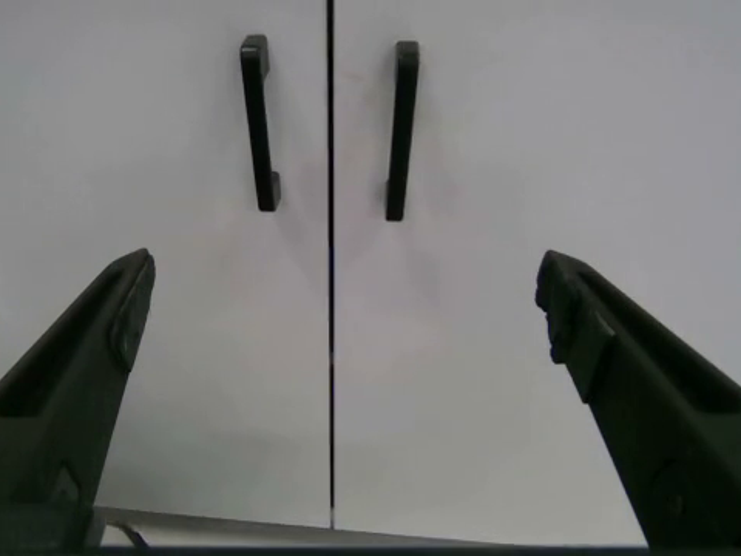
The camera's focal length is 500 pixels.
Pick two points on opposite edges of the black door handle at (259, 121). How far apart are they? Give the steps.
True size ≈ 9.4 cm
Opposite edges: (252, 36), (268, 211)
Size in pixels = √((268 − 252)² + (211 − 36)²) = 176 px
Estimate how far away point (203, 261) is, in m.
0.339
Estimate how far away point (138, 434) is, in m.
0.504
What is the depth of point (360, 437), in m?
0.455
